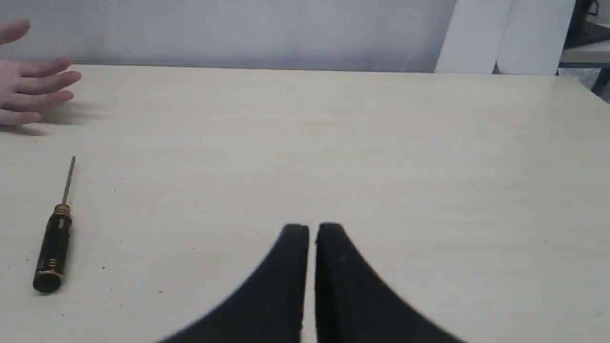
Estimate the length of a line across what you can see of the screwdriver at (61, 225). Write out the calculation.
Actual size ≈ 1.9 cm
Edges: (47, 222), (71, 228)
Size in pixels = √((71 - 47)² + (228 - 222)²) = 25 px
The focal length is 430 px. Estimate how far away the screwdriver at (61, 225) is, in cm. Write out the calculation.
Depth = focal length × actual size / size in pixels = 430 × 1.9 / 25 = 32.7 cm
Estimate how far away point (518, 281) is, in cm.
34.4
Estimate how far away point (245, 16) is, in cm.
64.7
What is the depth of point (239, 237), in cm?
36.3
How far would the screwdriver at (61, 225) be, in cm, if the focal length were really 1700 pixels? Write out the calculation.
Depth = focal length × actual size / size in pixels = 1700 × 1.9 / 25 = 129.2 cm
